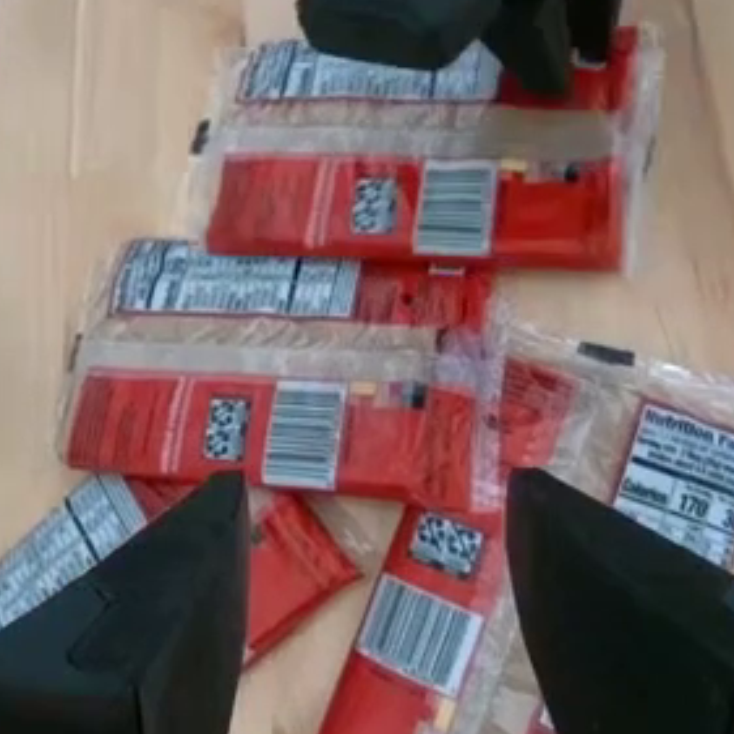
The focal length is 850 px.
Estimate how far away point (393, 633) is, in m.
0.28
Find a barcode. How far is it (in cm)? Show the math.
Pixel: (304, 424)
Endpoints: (297, 486), (310, 382)
Size in pixels = √((310 - 297)² + (486 - 382)²) = 105 px
True size ≈ 3.7 cm
Distance = focal length × true size / size in pixels = 850 × 3.7 / 105 = 30.0 cm
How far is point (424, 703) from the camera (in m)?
0.27
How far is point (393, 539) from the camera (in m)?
0.29
